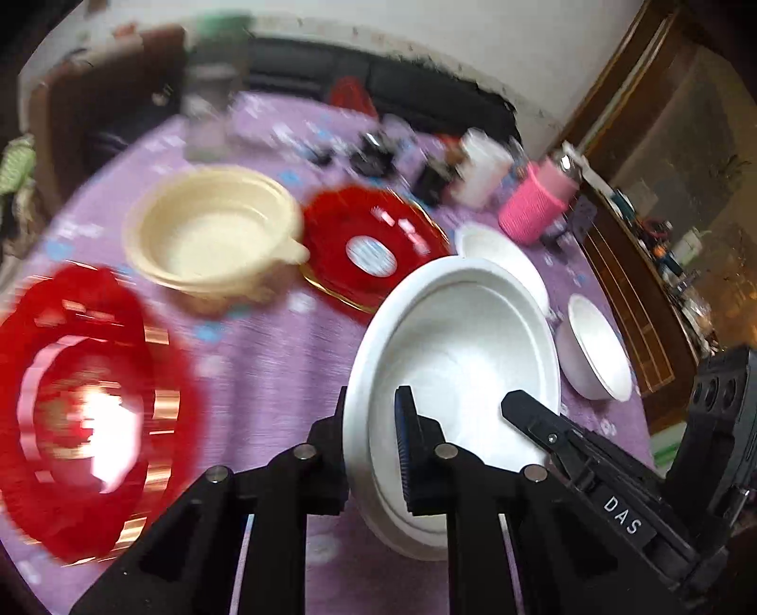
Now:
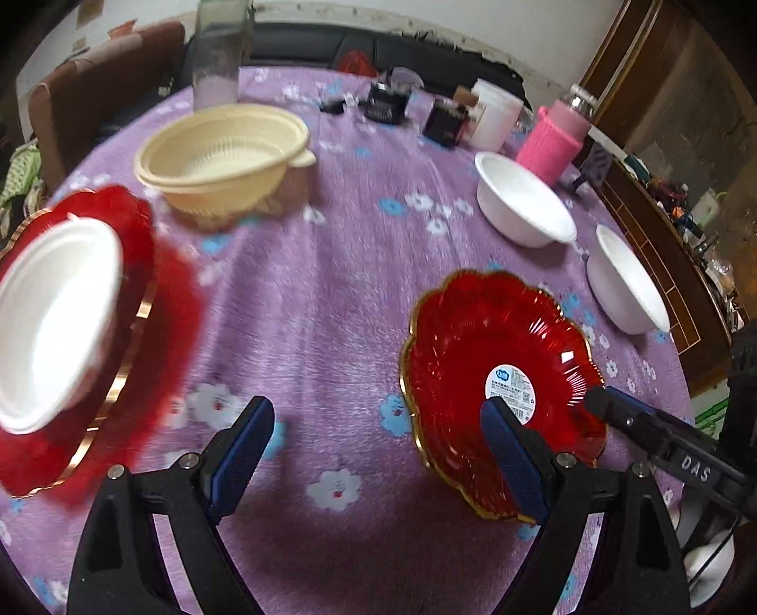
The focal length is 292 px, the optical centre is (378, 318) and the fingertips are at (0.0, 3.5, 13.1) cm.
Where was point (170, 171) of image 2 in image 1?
[161, 241]
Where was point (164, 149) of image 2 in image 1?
[154, 219]
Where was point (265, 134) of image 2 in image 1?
[254, 201]
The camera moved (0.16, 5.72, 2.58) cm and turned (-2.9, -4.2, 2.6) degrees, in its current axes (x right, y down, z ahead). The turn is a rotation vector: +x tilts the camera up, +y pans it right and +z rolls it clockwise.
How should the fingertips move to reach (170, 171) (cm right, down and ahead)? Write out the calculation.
Match in image 1: (161, 241)
Lens distortion: too large to triangulate
Estimated depth ≈ 18.1 cm
Right of the camera ≈ -18.2 cm
Down from the camera ≈ -12.8 cm
Offset = (right, down, depth) − fingertips = (-18.2, -12.8, 18.1) − (0.0, 3.5, 13.1) = (-18.2, -16.3, 5.0) cm
Is that point where the fingertips would close? no
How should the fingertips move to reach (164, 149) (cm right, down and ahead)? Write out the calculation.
Match in image 1: (154, 219)
Lens distortion: too large to triangulate
Estimated depth ≈ 16.8 cm
Right of the camera ≈ -18.5 cm
Down from the camera ≈ -14.6 cm
Offset = (right, down, depth) − fingertips = (-18.5, -14.6, 16.8) − (0.0, 3.5, 13.1) = (-18.5, -18.1, 3.7) cm
Is that point where the fingertips would close? no
